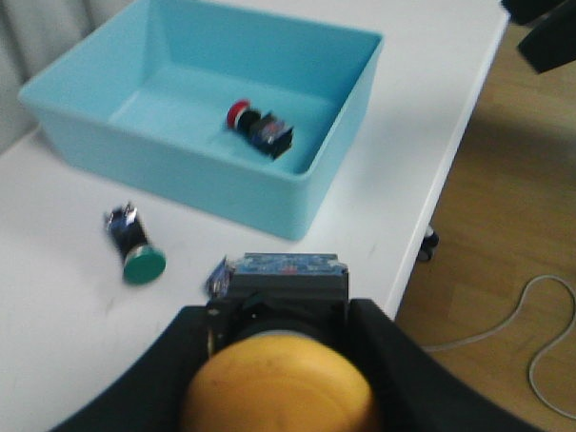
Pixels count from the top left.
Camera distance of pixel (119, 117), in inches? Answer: approximately 22.0 in
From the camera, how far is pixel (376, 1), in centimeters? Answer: approximately 71.9 cm
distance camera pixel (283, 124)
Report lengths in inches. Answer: approximately 19.9 in
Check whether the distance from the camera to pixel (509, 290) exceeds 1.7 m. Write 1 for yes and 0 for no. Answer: 0
